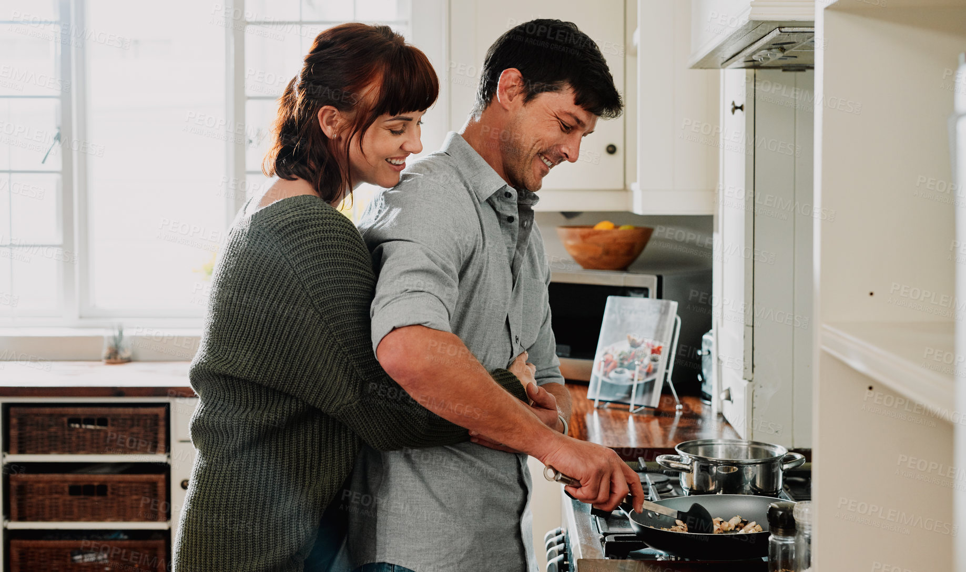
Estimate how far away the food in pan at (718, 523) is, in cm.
125.8
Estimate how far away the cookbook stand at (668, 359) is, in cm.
233.8
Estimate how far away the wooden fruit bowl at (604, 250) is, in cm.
269.3
